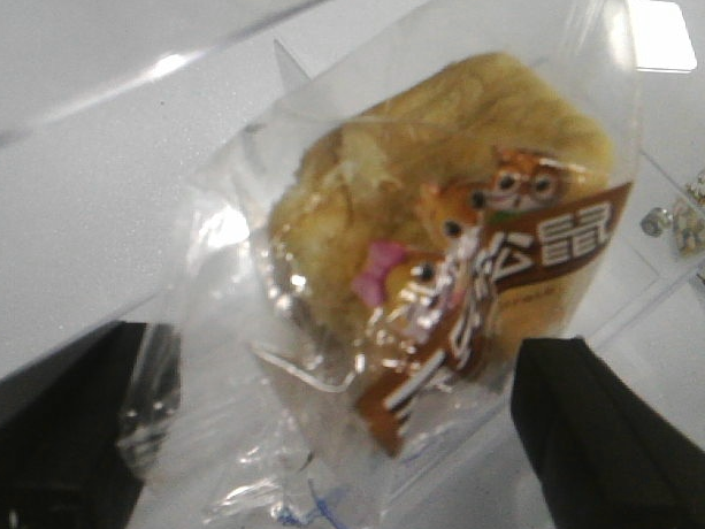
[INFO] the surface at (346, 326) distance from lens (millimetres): 92
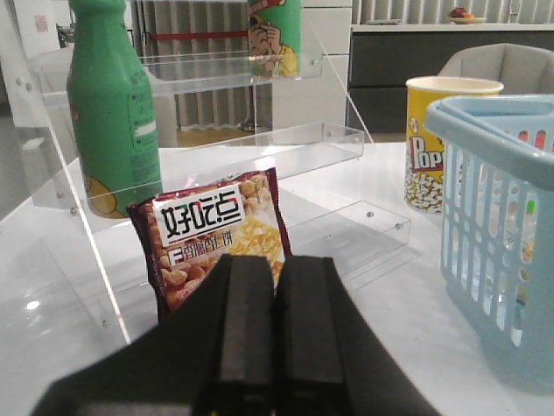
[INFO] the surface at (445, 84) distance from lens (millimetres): 609
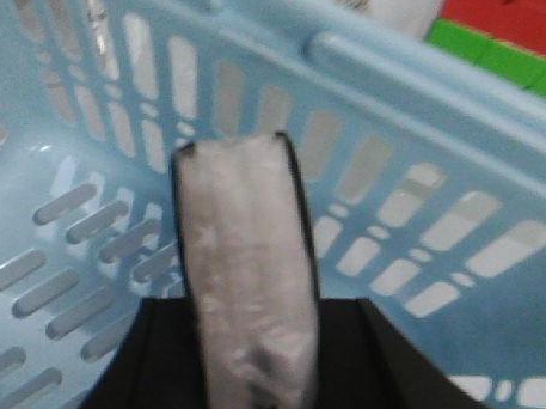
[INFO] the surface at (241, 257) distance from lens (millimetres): 91
